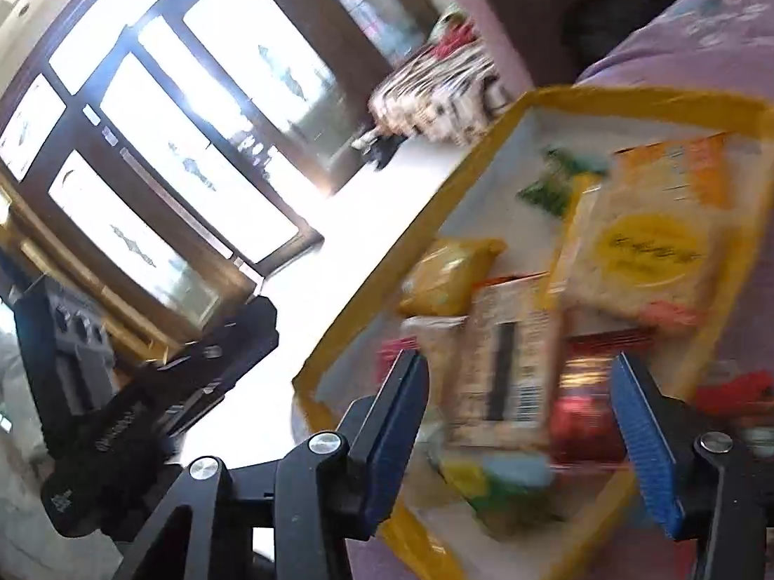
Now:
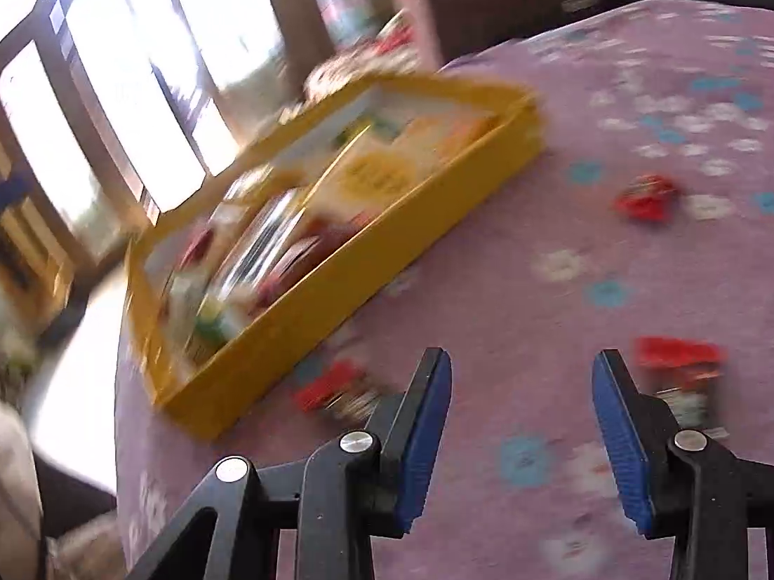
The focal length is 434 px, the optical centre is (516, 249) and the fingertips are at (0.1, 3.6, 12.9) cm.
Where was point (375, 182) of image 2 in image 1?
[650, 257]
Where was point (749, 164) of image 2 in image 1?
out of view
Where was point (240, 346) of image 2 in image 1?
[599, 533]
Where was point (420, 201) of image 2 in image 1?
[743, 276]
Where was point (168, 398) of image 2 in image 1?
out of view
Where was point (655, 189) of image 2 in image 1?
out of view
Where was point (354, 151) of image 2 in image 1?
[597, 217]
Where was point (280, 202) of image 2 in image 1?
[498, 292]
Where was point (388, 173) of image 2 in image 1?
[662, 241]
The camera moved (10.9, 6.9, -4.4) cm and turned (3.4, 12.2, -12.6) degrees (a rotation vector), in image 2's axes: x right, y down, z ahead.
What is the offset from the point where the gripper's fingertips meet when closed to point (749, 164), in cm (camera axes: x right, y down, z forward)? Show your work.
Same point in image 1: out of view, so can't triangulate
Depth ~ 25.5 cm
Right of the camera ~ 15.5 cm
Down from the camera ~ -5.6 cm
From the fingertips = (right, down, depth) - fingertips = (15.5, -5.6, 25.5) - (0.1, 3.6, 12.9) = (15.4, -9.2, 12.6) cm
Would the fingertips close on that exact spot? no
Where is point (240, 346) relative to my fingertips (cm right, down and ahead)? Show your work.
Same point in image 1: (599, 533)
Lens distortion: too large to triangulate
Depth ~ 17.5 cm
Right of the camera ~ -13.3 cm
Down from the camera ~ 4.7 cm
From the fingertips = (right, down, depth) - fingertips = (-13.3, 4.7, 17.5) - (0.1, 3.6, 12.9) = (-13.4, 1.1, 4.6) cm
Would the fingertips close on that exact spot? no
